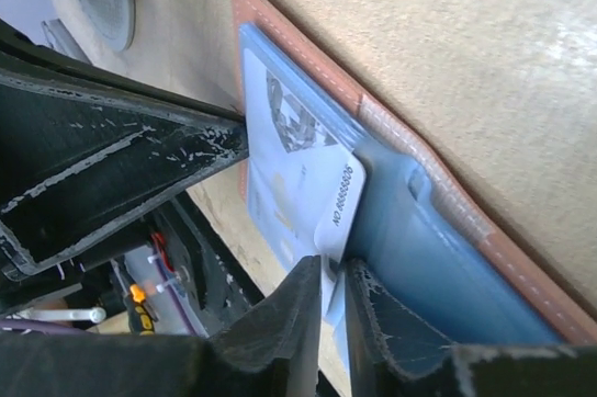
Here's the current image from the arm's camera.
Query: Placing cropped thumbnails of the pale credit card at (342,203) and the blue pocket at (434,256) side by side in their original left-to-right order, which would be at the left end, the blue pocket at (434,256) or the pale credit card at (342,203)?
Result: The pale credit card
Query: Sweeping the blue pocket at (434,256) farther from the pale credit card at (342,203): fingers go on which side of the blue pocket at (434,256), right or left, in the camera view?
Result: Left
